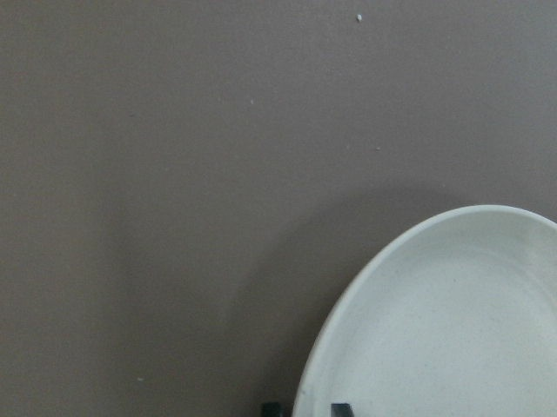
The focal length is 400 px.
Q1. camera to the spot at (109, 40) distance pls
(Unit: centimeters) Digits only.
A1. 15.5

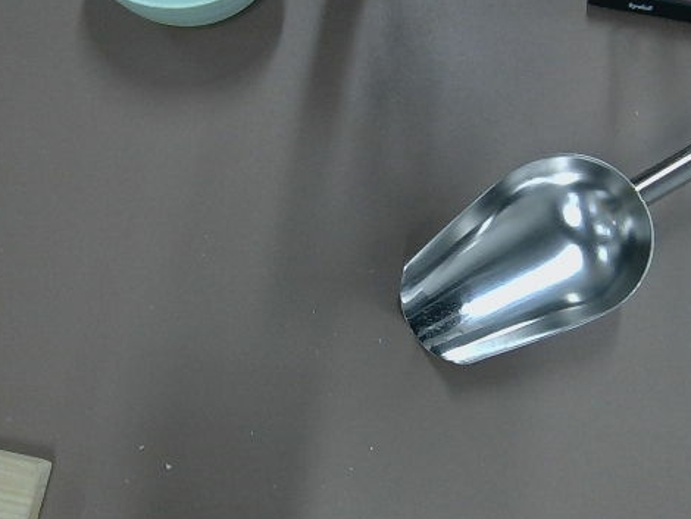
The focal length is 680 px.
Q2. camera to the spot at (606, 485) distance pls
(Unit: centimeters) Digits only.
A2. 39.2

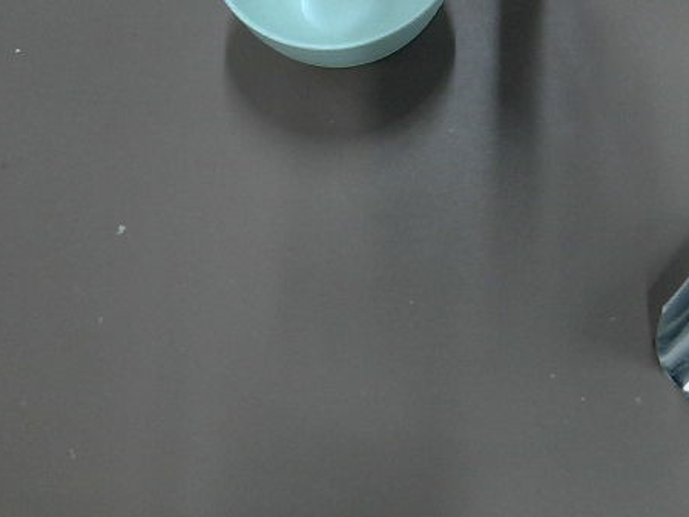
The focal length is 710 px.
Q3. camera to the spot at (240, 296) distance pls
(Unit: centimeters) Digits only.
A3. 39.6

